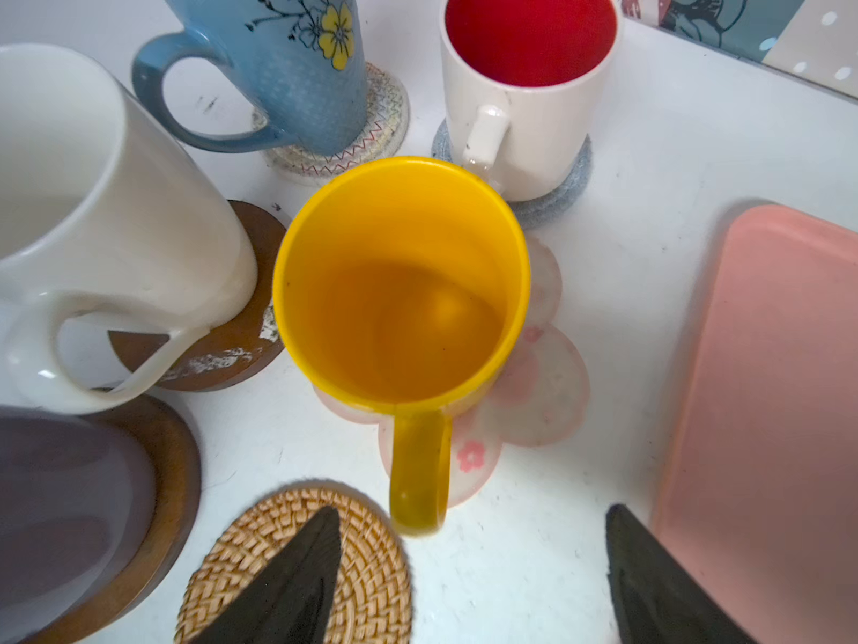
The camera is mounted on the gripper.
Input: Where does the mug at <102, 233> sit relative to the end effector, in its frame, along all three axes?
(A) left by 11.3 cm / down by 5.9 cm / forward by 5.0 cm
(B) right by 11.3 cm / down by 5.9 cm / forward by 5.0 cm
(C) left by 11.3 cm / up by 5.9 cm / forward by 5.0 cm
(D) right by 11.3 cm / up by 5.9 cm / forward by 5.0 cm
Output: C
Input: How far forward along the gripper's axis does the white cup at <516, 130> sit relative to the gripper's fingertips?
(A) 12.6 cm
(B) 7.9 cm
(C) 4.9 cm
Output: A
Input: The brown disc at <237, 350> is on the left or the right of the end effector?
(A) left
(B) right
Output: A
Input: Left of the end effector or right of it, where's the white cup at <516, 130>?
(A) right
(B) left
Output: A
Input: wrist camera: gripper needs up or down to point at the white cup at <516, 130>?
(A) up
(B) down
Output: A
